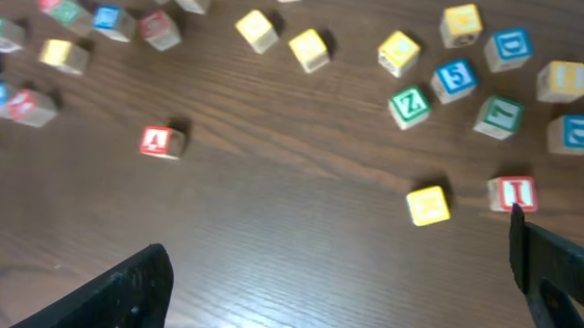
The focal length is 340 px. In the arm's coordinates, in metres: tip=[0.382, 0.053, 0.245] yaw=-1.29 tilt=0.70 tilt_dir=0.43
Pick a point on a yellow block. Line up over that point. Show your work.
Yellow block: at (429, 204)
Going straight down, the gripper lands at: (362, 239)
Gap right in the image ≈ 0.062 m
Gap up in the image ≈ 0.032 m
Image right, in the arm's axes = (cos(yaw), sin(yaw)) = (cos(-1.29), sin(-1.29)) = (0.277, -0.961)
Image up, in the arm's axes = (-sin(yaw), cos(yaw)) = (0.961, 0.277)
Move = gap right × image right + gap up × image up = 0.062 × (0.277, -0.961) + 0.032 × (0.961, 0.277) = (0.048, -0.051) m
Goal = tip + move = (0.382, 0.053) + (0.048, -0.051) = (0.430, 0.002) m
Length of the move = √(0.048² + (-0.051)²) = 0.070 m
Lined up before moving (within 0.02 m)? 0.070 ≥ 0.02, so no
